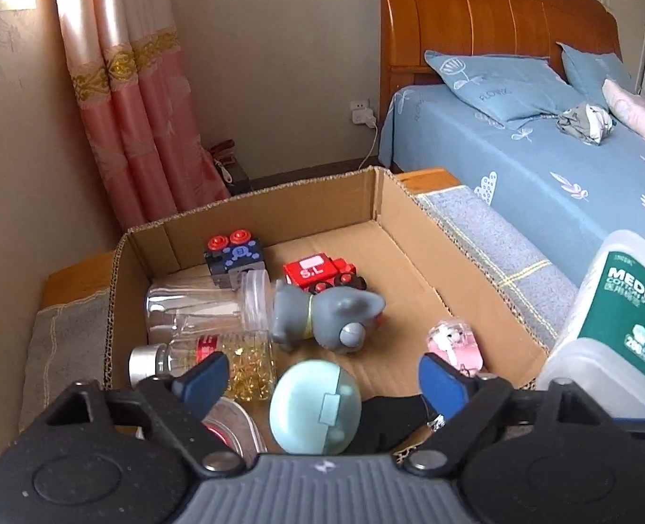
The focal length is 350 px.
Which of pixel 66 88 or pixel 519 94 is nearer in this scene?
pixel 66 88

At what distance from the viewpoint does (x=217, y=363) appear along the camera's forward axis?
12.9cm

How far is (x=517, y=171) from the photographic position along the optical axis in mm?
718

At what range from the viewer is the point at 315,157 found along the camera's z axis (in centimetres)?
144.3

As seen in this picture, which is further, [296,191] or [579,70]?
[579,70]

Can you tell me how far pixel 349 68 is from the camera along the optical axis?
1.232 m

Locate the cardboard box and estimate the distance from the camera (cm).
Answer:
(378,203), 35.2 cm

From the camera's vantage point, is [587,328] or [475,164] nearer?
[587,328]

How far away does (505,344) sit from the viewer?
0.677ft

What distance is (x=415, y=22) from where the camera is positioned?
39.78 inches

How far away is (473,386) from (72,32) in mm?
657

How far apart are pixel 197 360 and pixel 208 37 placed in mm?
1195

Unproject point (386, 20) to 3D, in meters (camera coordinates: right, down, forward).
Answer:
(0.220, -0.846, 1.010)

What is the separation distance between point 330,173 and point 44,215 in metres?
1.224

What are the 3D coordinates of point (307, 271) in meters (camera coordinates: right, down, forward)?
(-0.012, 0.008, 0.276)

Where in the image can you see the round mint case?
(313,407)

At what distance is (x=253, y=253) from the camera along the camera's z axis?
295 mm

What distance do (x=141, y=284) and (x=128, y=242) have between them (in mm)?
38

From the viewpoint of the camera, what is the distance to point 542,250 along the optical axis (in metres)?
0.692
